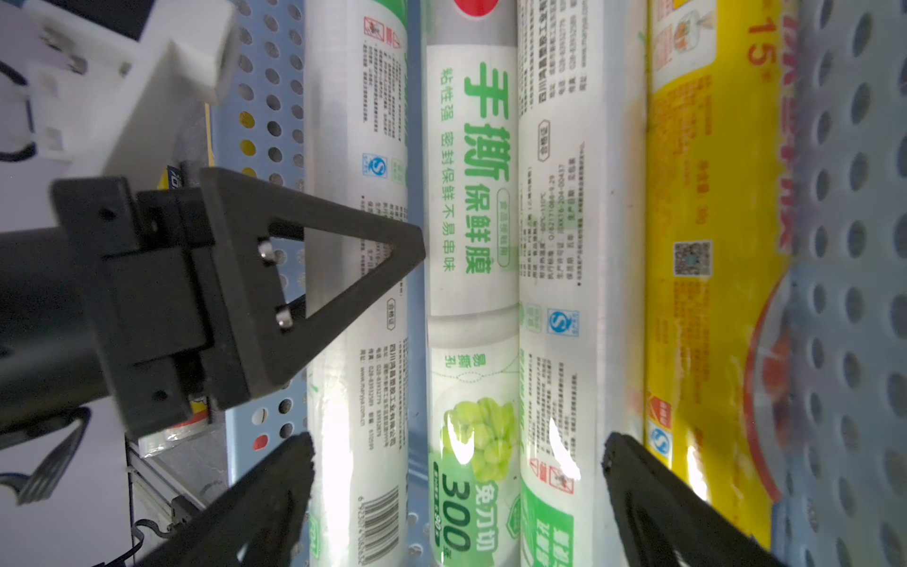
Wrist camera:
In which lateral direction, left or right, does the yellow roll sit relative to the gripper?
right

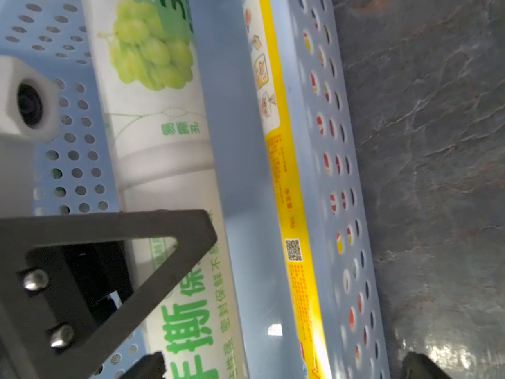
In which lateral direction, left or right, does the white-green roll at (159, 105) sit relative to the gripper?
left

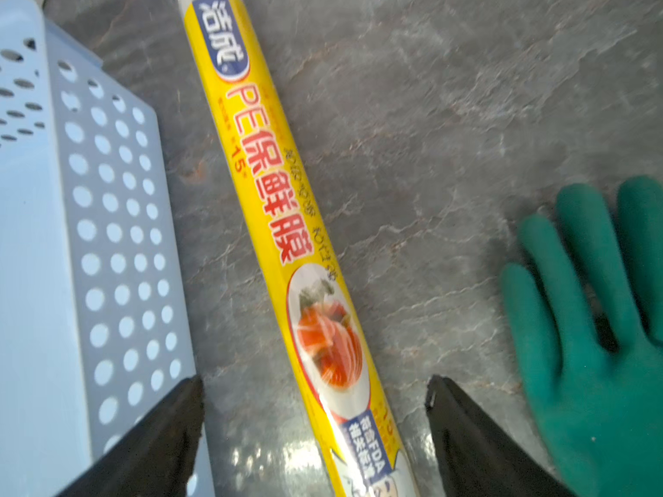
In which lateral direction, left or right, does the basket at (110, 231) sit relative to the gripper?
left

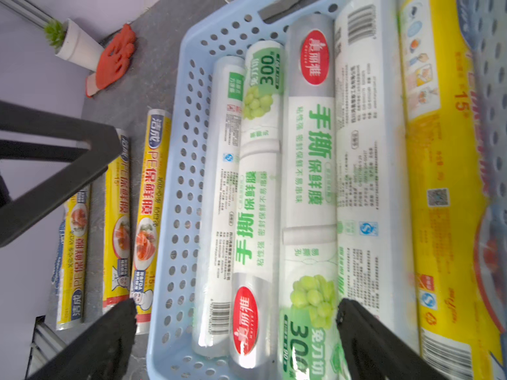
In which lateral direction, left or right, does the plain white rolls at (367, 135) sit relative to the gripper?
right

